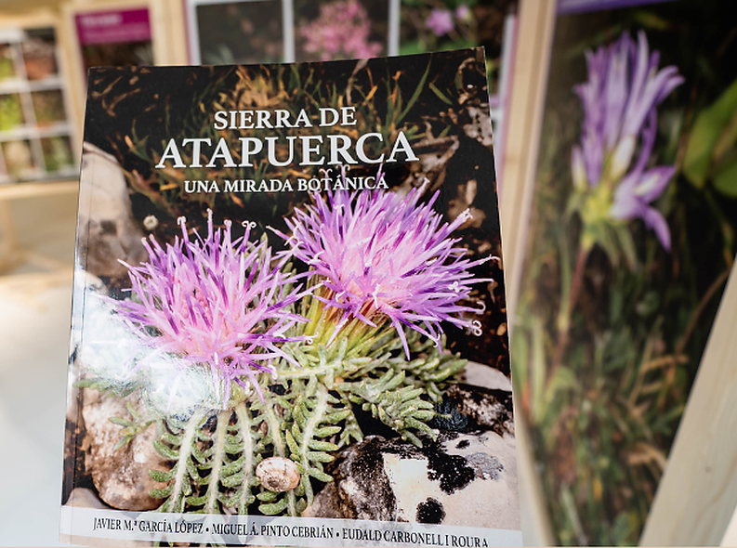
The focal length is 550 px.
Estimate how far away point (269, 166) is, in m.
0.57
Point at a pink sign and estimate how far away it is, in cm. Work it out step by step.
Location: (113, 26)
Edges: (77, 29), (150, 24)
Apparent size = sqrt((150 - 77)^2 + (29 - 24)^2) = 73 px
True size ≈ 22.0 cm
Depth = focal length * true size / apparent size = 550 * 22.0 / 73 = 165.8 cm
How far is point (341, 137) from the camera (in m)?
0.58
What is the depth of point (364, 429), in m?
0.54
